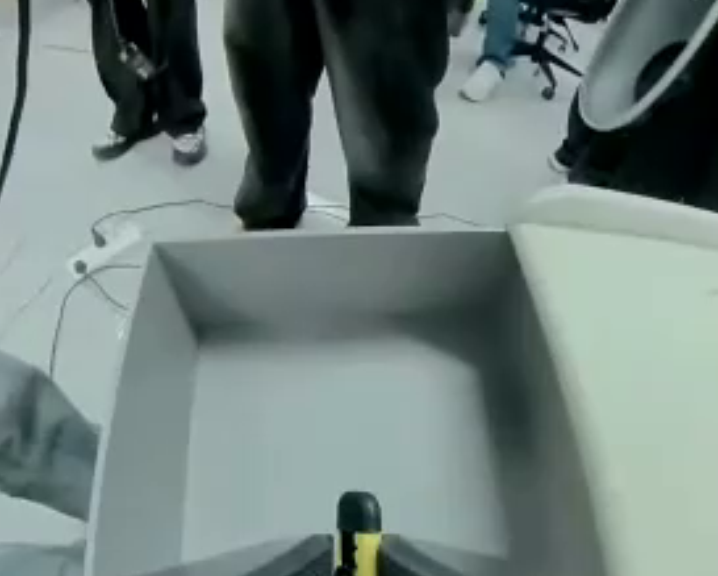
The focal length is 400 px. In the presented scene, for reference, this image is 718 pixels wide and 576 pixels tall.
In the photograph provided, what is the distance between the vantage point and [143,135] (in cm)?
136.3

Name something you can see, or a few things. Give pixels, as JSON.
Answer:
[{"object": "open box", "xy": [140, 427]}]

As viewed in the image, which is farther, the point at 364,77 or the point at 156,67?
the point at 156,67

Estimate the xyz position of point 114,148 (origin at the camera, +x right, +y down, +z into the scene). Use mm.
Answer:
(-876, -531, 1316)

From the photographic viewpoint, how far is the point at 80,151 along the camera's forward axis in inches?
52.13

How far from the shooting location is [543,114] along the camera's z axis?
1.876m

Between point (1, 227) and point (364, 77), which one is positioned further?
point (1, 227)

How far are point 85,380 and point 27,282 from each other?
416mm

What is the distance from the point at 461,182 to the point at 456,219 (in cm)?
20.8

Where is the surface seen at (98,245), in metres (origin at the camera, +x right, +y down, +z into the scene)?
(-0.760, -0.145, 1.064)

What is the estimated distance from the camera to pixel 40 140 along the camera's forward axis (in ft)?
4.470

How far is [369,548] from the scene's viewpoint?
3.49 inches

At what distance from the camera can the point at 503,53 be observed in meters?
1.752

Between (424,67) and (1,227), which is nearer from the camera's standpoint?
(424,67)

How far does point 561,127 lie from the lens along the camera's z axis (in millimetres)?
1821

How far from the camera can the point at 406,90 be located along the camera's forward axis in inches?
26.84

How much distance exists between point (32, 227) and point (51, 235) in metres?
0.100

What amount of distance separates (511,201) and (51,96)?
2.084 metres
